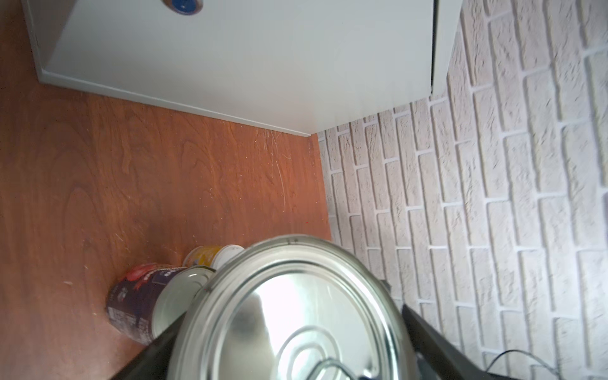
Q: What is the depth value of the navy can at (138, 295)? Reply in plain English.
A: From the viewpoint of this photo, the navy can at (138, 295) is 7.8 in away.
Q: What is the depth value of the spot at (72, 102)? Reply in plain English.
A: From the viewpoint of this photo, the spot at (72, 102) is 8.8 in away.
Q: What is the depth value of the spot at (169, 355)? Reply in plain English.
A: From the viewpoint of this photo, the spot at (169, 355) is 2.8 in away.
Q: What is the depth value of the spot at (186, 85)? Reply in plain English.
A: From the viewpoint of this photo, the spot at (186, 85) is 10.3 in away.
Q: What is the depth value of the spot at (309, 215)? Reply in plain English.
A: From the viewpoint of this photo, the spot at (309, 215) is 24.4 in away.
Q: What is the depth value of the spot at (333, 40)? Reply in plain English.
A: From the viewpoint of this photo, the spot at (333, 40) is 8.9 in away.
